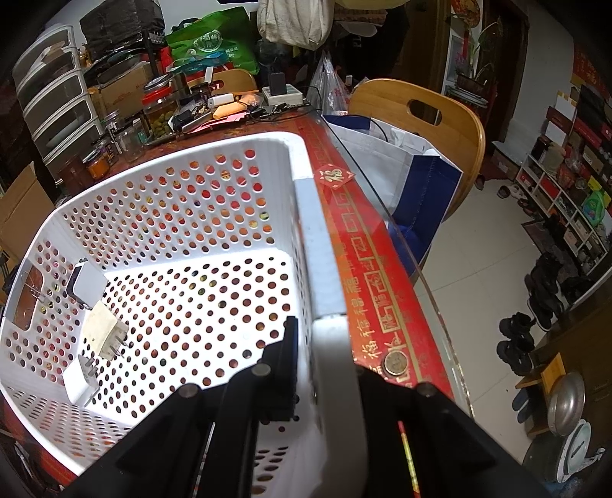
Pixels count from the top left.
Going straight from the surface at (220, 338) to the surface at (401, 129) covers 599 mm.
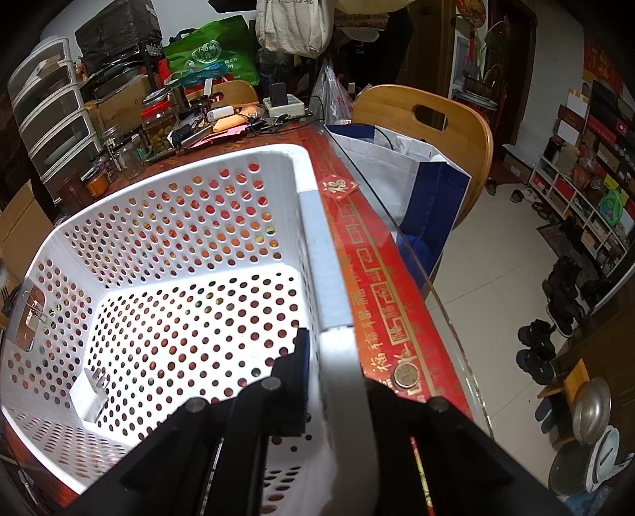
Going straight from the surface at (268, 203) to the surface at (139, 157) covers 559 mm.
